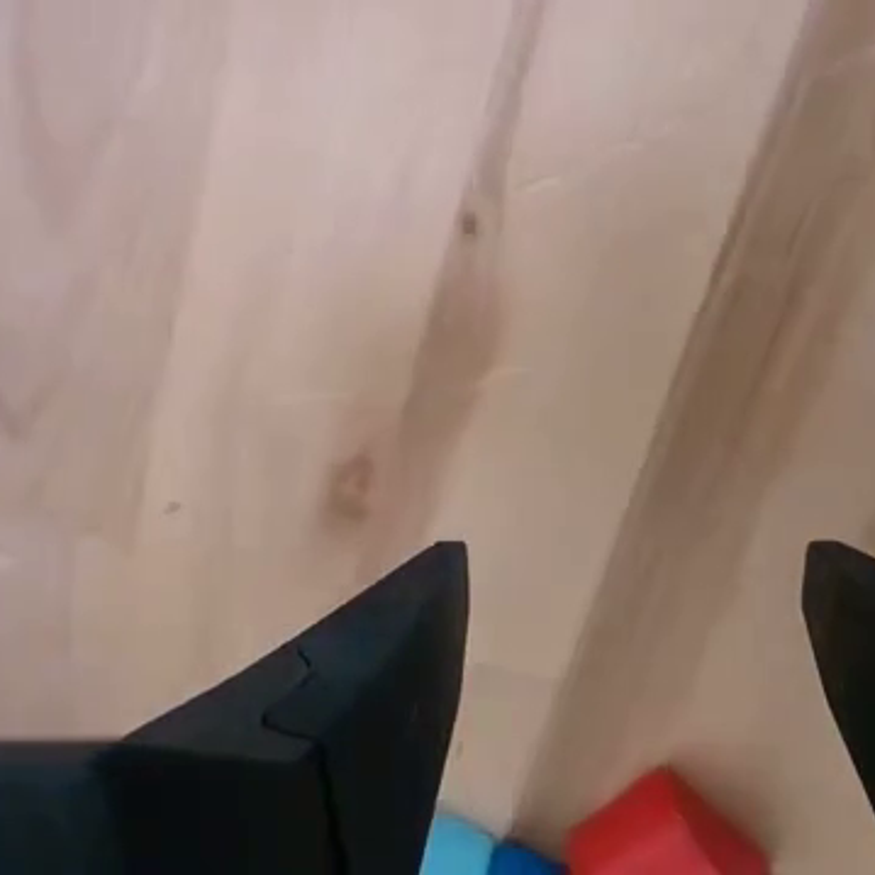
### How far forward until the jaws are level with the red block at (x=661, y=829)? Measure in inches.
1.1

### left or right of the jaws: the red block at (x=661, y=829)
right

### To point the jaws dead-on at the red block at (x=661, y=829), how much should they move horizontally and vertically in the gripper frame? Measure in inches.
right by 0.4 and down by 2.9

